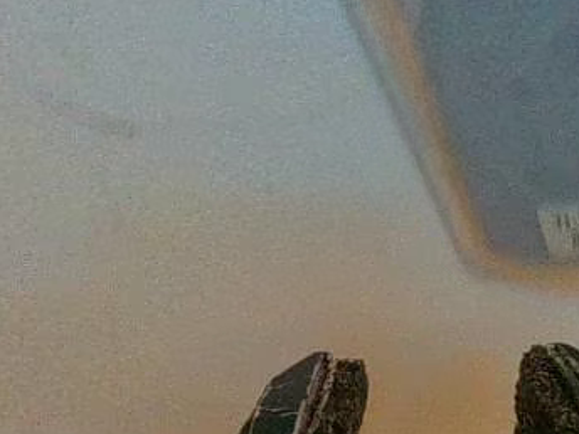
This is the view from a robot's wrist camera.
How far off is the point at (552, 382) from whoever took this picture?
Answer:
0.09 metres
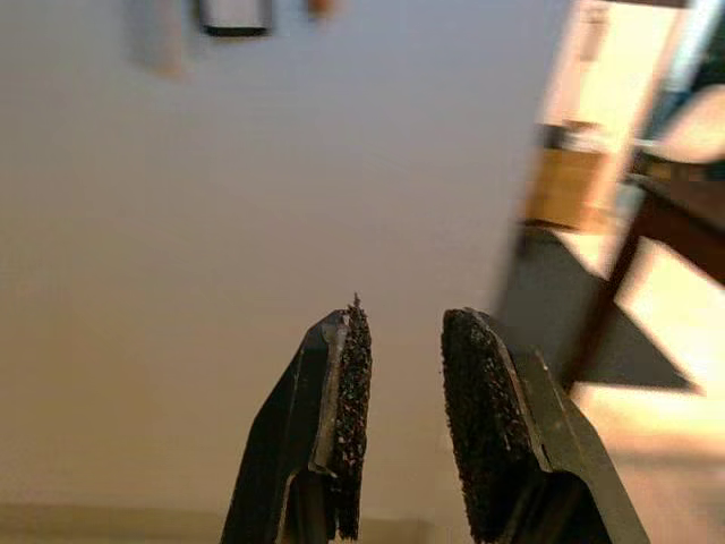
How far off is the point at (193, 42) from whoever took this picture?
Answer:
0.42 metres
